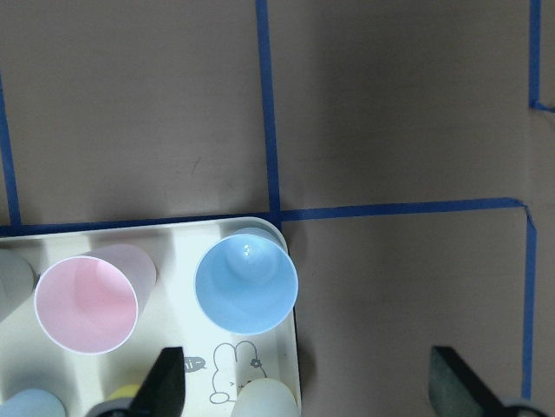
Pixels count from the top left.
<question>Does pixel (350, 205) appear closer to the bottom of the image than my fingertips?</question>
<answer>No.</answer>
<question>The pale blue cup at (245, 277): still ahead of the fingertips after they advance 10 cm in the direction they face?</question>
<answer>Yes</answer>
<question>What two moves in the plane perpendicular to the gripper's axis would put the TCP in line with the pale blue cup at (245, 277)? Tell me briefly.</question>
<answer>It's 4.6 cm left and 3.1 cm down.</answer>
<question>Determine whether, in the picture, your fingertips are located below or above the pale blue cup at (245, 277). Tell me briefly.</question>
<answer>In the picture, the fingertips are below the pale blue cup at (245, 277).</answer>
